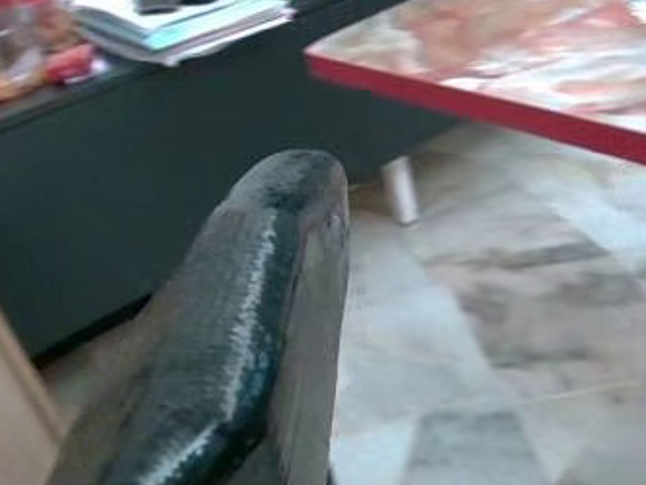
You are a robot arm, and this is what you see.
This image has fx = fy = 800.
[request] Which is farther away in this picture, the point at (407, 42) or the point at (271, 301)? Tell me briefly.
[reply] The point at (407, 42) is further away.
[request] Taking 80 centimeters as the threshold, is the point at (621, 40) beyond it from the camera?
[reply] No
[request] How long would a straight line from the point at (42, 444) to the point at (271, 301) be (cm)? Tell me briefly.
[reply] Close to 110 centimeters.
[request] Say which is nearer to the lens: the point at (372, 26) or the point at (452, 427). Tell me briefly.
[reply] Going with the point at (372, 26).
